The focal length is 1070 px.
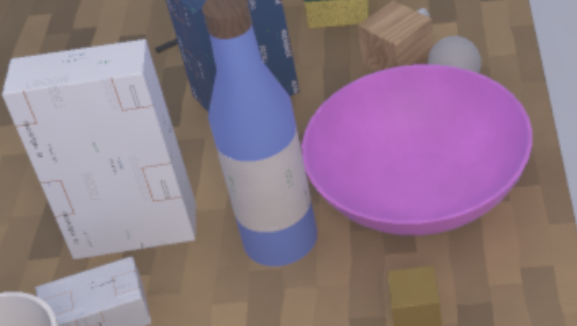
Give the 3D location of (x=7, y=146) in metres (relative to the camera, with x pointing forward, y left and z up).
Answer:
(1.012, 0.252, 0.016)

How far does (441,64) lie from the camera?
0.942 meters

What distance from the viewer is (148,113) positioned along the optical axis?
795 mm

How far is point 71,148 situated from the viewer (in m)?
0.814

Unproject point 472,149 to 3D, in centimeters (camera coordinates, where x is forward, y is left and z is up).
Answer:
(90.0, -15.6, 1.1)

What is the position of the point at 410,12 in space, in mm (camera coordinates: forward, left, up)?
(985, -113, 140)

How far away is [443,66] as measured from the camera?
0.912m

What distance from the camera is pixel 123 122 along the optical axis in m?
0.799

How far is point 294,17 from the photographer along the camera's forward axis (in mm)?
1090

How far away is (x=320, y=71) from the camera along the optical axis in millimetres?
1021

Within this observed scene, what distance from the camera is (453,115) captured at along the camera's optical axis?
0.917 metres

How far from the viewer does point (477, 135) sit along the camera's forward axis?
901mm
